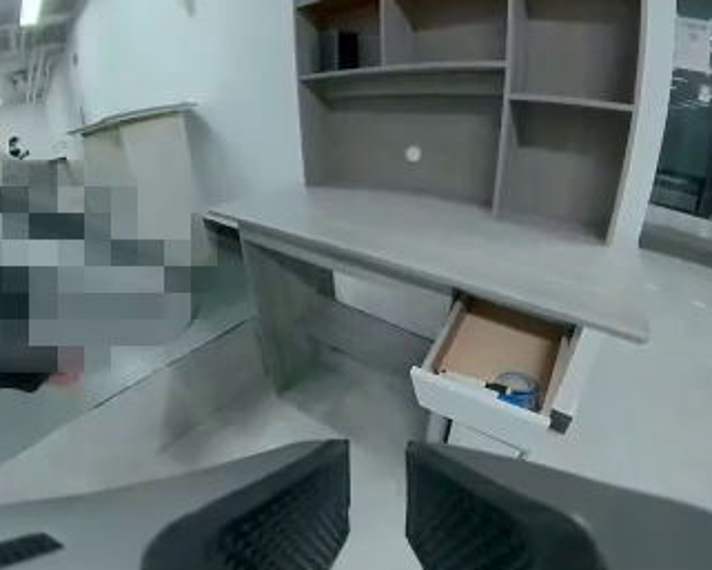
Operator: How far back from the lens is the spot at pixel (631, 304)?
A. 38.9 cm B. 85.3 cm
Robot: A
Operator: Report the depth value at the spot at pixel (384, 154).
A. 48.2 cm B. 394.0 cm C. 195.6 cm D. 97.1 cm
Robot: D
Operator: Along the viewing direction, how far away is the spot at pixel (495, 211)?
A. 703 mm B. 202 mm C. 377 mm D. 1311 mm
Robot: A
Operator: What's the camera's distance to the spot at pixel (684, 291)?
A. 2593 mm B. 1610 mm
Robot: B
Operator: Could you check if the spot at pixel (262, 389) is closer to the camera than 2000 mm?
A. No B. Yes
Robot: B
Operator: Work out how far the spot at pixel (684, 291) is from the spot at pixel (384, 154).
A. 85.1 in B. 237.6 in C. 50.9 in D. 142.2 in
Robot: A
